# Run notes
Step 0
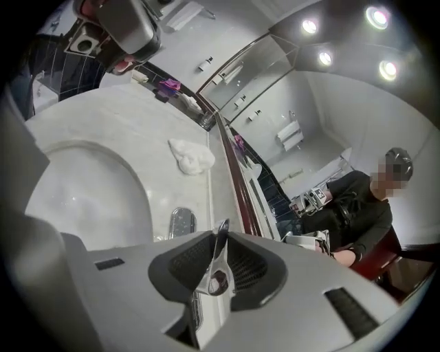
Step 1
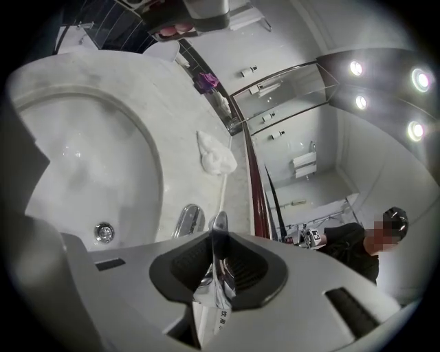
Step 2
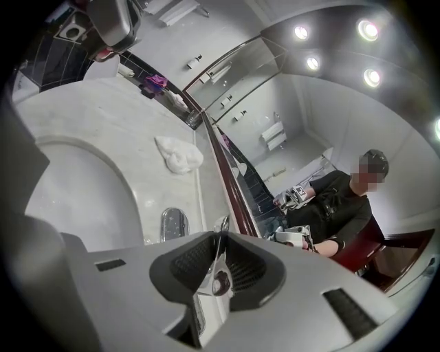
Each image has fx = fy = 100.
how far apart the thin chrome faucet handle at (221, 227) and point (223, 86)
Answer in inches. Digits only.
58.6
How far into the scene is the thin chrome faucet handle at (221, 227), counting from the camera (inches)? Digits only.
4.0
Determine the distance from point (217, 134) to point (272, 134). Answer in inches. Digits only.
50.3
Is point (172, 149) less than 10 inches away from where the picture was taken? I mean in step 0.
no
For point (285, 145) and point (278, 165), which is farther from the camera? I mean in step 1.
point (278, 165)
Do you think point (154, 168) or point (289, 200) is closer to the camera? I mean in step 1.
point (154, 168)
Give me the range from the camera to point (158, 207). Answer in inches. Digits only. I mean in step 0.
7.9
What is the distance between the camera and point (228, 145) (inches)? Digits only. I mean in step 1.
23.2
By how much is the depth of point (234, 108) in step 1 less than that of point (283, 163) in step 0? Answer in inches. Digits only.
30.1
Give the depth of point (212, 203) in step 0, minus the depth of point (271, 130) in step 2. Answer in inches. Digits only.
-39.6
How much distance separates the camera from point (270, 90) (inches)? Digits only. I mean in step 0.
36.1
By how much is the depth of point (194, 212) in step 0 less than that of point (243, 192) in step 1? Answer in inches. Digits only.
1.7
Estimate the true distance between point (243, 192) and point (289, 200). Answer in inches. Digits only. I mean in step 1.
63.2
